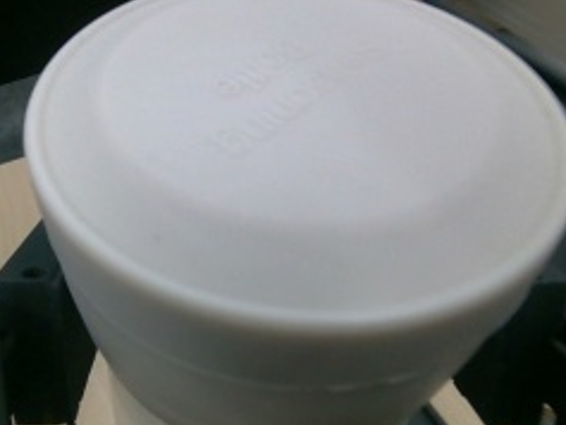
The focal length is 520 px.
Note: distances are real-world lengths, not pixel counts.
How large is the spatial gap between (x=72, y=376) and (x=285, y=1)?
6.6cm

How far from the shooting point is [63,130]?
0.057m

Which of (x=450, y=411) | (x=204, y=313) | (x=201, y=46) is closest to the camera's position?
(x=204, y=313)

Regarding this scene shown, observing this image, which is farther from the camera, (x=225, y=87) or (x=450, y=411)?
(x=450, y=411)

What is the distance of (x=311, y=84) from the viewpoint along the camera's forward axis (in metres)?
0.067

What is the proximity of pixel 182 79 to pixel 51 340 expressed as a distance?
0.137ft

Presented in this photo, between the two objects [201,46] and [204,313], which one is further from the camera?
[201,46]

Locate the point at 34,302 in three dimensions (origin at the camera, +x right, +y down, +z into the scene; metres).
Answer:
(-0.035, 0.013, 0.070)

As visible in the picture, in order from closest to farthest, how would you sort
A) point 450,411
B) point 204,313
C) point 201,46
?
point 204,313, point 201,46, point 450,411

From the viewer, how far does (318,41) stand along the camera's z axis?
7.2 centimetres

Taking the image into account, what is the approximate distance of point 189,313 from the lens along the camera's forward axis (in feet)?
0.156

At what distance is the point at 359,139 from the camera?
61 mm

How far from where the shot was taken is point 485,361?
0.083 m

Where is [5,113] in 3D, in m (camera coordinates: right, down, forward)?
(-0.926, -0.331, 1.614)

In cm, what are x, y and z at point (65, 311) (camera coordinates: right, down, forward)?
(-3.2, 1.5, 7.3)

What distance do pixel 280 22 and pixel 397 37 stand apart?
17mm

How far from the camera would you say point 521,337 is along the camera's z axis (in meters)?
0.080

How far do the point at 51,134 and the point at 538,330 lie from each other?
0.071m

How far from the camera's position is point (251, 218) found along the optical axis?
5.3 cm

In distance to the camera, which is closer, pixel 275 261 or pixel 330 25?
pixel 275 261

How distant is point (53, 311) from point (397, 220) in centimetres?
4.9

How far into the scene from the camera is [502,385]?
0.082 meters

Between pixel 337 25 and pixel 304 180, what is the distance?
30 millimetres
